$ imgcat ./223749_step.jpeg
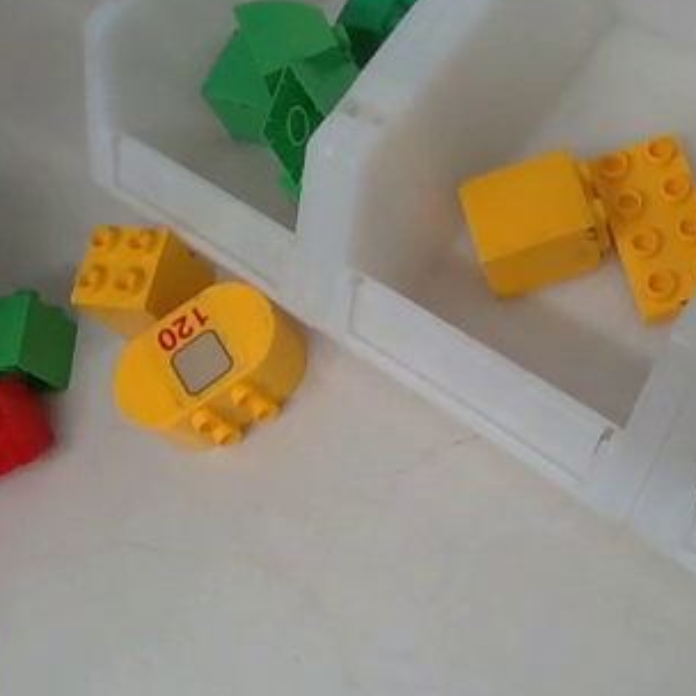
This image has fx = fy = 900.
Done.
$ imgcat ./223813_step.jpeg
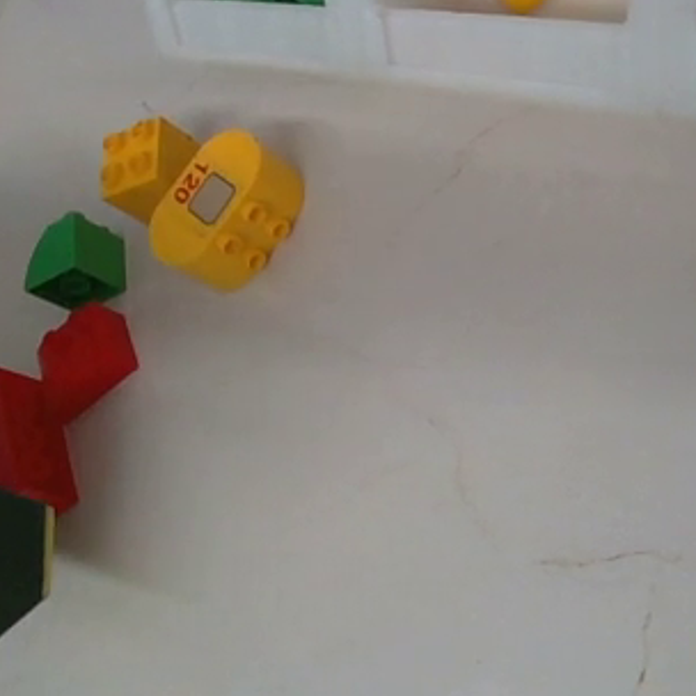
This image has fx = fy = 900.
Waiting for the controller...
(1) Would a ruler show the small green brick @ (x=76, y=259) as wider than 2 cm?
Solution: yes
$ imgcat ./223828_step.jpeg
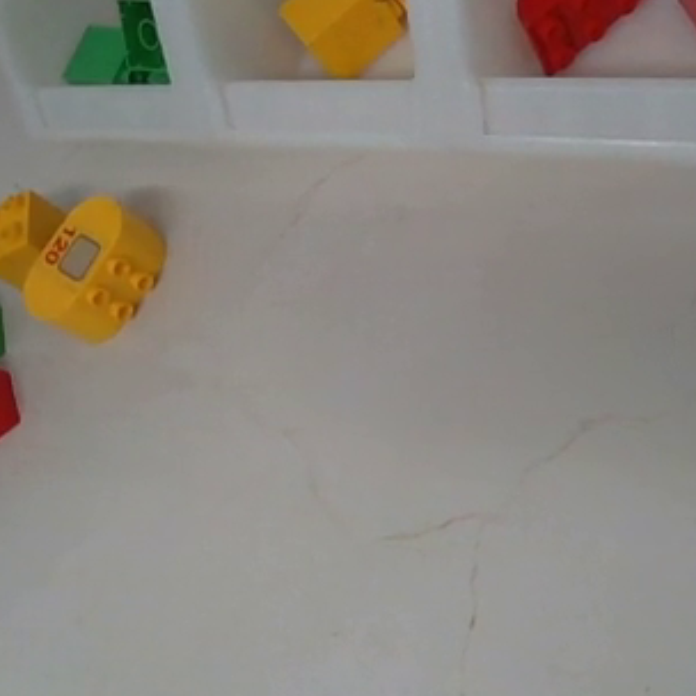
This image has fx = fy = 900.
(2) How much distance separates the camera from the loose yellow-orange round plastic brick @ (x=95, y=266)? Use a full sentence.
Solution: From the lens, the loose yellow-orange round plastic brick @ (x=95, y=266) is about 39.2 cm away.
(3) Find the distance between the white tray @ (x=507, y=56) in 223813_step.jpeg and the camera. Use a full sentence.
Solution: From where the picture was taken, the white tray @ (x=507, y=56) in 223813_step.jpeg is about 29.8 cm away.
